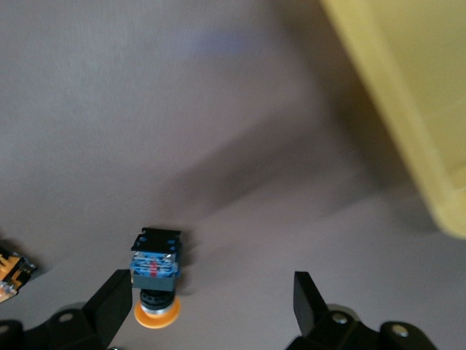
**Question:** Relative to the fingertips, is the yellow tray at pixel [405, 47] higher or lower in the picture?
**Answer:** higher

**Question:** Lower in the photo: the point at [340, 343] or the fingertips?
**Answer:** the point at [340, 343]

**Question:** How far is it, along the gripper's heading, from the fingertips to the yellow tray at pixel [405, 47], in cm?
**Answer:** 2.0 centimetres

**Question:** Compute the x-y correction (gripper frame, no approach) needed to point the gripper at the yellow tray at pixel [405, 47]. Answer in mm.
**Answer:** right by 114 millimetres; up by 136 millimetres

